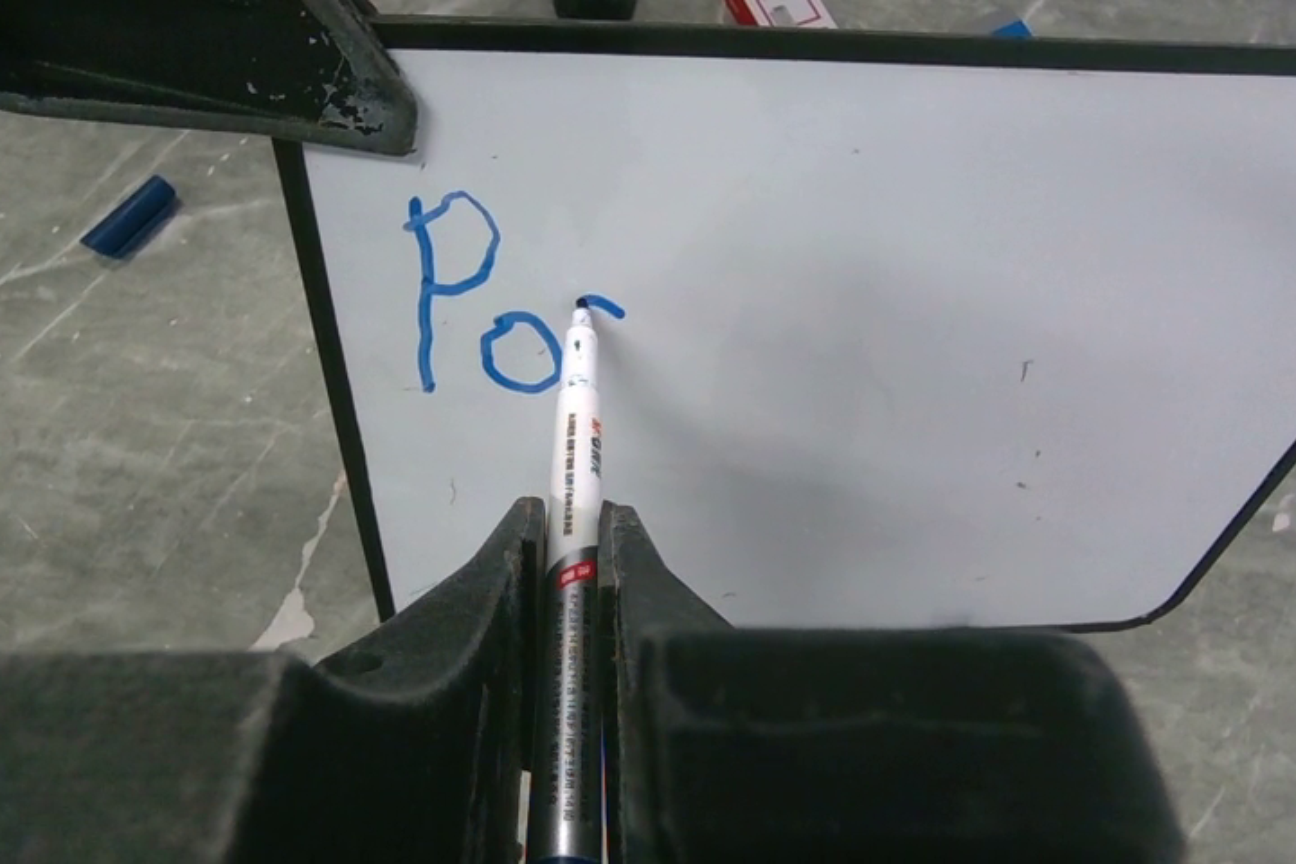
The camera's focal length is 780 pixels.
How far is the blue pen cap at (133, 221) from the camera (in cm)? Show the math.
True span: about 4.1 cm
Edge pixels: (98, 253), (172, 187)
Span in the image = sqrt((172 - 98)^2 + (253 - 187)^2) = 99 px
Distance from the camera = focal length * true span / span in the image = 780 * 4.1 / 99 = 32.3 cm
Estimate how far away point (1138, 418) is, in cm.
23.4
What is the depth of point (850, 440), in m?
0.232
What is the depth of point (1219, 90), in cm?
17.1
